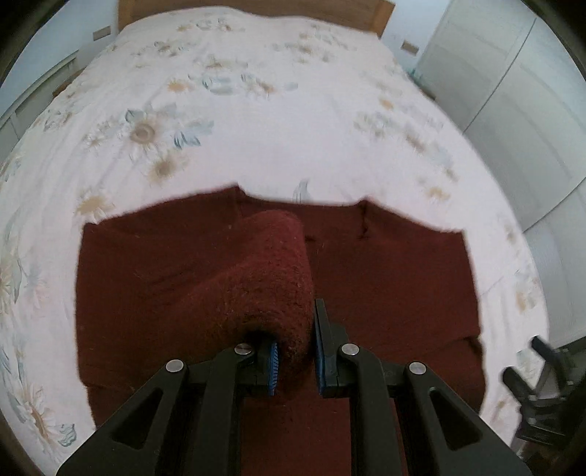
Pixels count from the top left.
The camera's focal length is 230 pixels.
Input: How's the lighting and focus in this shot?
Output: The light is soft and even, and the image is reasonably sharp.
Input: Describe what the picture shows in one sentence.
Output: A dark red piece of fabric, partly bunched up, lies on a white floral-print sheet, with black gripper parts at the bottom and right edges.
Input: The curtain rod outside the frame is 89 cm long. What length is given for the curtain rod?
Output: The curtain rod is given as 89 cm long.
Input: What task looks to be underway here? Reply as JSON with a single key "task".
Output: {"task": "handling or folding a dark red garment on a bed"}
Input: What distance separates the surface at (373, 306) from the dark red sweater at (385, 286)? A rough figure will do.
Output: around 30 mm
